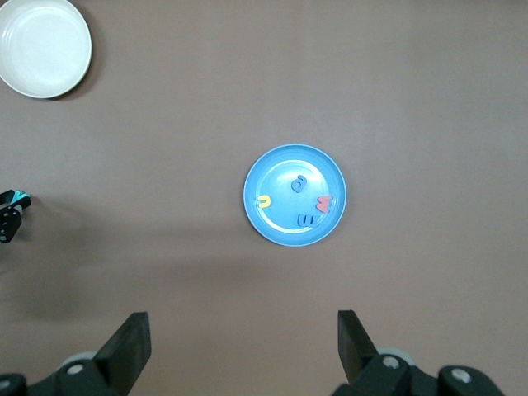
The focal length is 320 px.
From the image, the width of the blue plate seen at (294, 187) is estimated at 0.20 metres.
